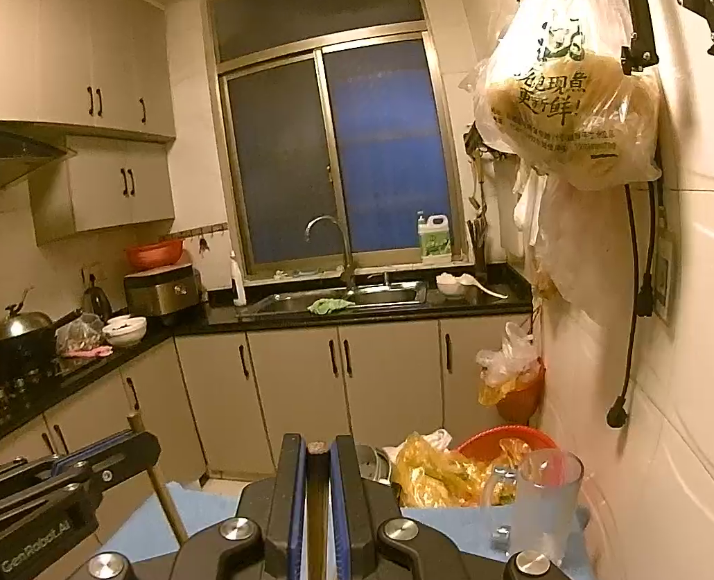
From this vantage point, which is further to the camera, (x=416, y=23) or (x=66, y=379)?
(x=416, y=23)

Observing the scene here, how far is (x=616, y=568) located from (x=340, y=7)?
2.418 meters

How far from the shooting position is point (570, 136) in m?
0.436

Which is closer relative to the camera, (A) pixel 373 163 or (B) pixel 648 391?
(B) pixel 648 391

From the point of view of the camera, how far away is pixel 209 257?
2163mm

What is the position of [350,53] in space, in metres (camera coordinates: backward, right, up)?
(-1.918, -0.005, 1.194)

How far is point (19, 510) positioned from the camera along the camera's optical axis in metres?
0.096

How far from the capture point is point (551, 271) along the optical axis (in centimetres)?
62.8

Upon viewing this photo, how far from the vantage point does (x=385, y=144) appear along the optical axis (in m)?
1.998

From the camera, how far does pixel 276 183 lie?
2.132 m

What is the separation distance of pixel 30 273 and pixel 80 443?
876 mm

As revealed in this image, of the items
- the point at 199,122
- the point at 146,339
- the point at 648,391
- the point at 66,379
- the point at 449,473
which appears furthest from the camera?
the point at 199,122

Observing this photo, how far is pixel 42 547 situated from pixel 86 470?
0.174 ft

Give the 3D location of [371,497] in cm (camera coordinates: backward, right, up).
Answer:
(-9.2, 0.4, -4.8)

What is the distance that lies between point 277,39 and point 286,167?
0.724 m

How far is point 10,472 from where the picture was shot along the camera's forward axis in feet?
0.460

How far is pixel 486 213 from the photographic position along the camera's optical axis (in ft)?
5.842

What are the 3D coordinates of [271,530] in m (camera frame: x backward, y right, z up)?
(-0.075, -0.017, -0.049)

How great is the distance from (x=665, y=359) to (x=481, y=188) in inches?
55.20

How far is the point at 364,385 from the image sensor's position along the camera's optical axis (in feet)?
5.136

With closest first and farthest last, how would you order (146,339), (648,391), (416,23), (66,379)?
(648,391) → (66,379) → (146,339) → (416,23)

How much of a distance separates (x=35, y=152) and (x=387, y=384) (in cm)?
150.9

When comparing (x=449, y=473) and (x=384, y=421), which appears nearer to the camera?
(x=449, y=473)
